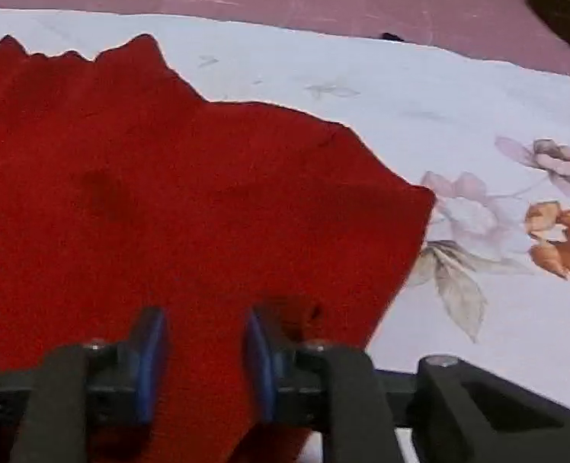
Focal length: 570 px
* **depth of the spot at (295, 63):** 33.3 cm
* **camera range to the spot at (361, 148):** 24.3 cm
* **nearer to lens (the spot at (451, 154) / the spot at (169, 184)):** the spot at (169, 184)
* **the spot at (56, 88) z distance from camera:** 27.0 cm
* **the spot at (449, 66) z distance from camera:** 35.3 cm
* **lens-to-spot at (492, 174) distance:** 25.6 cm
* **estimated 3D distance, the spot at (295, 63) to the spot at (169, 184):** 17.2 cm
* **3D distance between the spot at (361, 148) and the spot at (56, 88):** 15.6 cm
